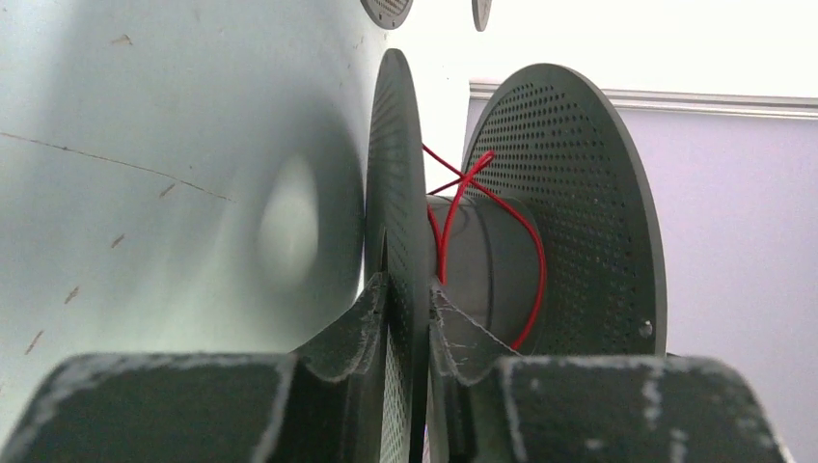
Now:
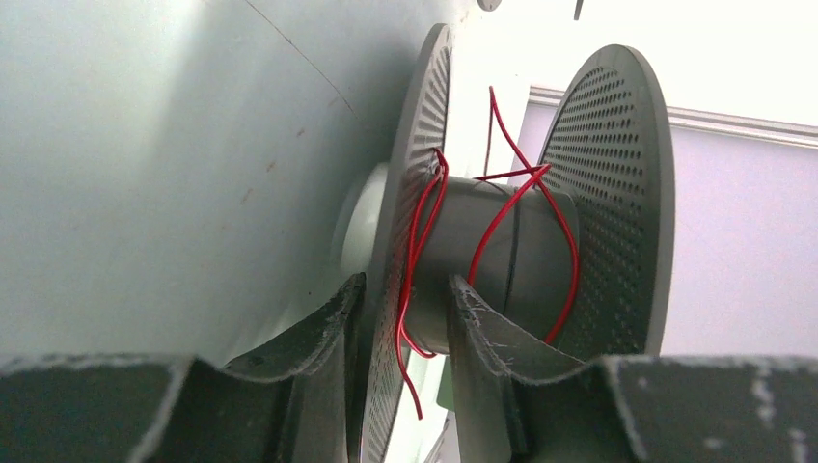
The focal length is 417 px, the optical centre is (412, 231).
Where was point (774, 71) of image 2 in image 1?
[696, 48]
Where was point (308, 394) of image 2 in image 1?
on the gripper
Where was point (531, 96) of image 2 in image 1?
[472, 93]
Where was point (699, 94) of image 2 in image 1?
[632, 74]
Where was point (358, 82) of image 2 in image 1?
[198, 155]
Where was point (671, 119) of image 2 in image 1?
[610, 101]
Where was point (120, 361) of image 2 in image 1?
on the gripper
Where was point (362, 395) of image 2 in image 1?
on the gripper
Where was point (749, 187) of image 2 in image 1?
[689, 160]
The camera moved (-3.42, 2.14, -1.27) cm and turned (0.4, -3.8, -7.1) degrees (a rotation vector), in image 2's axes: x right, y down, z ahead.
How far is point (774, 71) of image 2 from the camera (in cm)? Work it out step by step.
Same point in image 1: (696, 48)
Lens distortion: small
With the camera's turn undone = (696, 48) rotated by (-0.4, 3.8, 7.1) degrees = (759, 82)
Shift in x = 759 − 774 = -15 px
Pixels from centre = 759 − 412 = 347 px
Depth = (focal length × move right − pixels from centre × move ahead) / shift = (417 × (-3.42) − 347 × (-1.27)) / (-15) = (-1426.14 − (-440.69)) / (-15) = -985.45 / (-15) = 65.7 cm
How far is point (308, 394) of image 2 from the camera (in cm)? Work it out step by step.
Same point in image 1: it moves with the camera, so can't triangulate
Depth ≈ 5.8 cm
